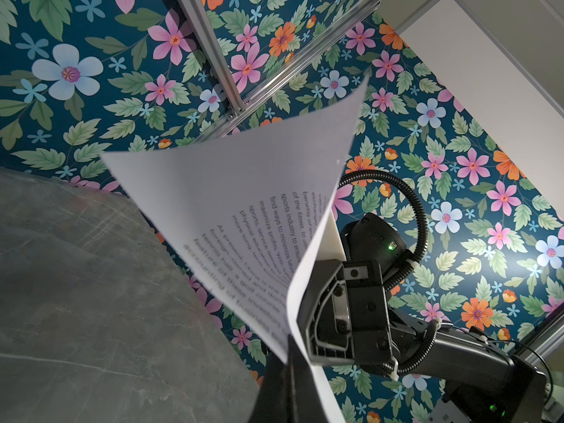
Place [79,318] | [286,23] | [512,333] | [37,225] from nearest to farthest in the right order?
1. [79,318]
2. [37,225]
3. [286,23]
4. [512,333]

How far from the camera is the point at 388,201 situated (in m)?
0.713

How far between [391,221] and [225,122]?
580 mm

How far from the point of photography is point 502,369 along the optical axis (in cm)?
29.9

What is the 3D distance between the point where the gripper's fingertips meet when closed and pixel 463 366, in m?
0.328

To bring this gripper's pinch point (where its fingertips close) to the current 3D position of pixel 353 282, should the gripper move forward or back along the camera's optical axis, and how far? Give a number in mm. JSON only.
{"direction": "forward", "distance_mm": 87}

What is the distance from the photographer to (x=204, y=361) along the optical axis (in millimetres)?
510

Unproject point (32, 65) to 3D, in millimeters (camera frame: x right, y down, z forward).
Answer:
(-346, -191, 345)

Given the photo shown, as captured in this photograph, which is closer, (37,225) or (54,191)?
(37,225)

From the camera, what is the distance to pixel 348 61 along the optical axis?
77.9 cm

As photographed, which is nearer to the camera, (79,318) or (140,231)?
(79,318)

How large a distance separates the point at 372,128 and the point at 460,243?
0.423 metres

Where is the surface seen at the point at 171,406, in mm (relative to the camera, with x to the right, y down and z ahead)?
(-171, 284, 373)

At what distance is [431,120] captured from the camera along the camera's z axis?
2.421 ft

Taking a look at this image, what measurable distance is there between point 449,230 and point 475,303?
0.211 meters

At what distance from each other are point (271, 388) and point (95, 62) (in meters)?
0.517

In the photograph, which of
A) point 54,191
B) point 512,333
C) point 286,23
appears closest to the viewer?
point 54,191

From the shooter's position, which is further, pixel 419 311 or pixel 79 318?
pixel 419 311

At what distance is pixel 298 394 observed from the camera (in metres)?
0.065

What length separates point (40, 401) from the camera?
253 mm

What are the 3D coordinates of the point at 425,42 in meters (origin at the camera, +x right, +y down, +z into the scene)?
(0.530, -0.581, 0.846)

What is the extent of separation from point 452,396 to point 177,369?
0.454 metres

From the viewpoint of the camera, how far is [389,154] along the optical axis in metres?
0.729

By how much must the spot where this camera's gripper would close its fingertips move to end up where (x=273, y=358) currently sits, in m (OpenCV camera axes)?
(-0.007, -0.005, -0.016)

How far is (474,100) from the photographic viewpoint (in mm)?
804

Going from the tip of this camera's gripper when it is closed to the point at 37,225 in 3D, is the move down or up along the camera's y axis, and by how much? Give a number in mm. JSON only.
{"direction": "up", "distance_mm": 31}
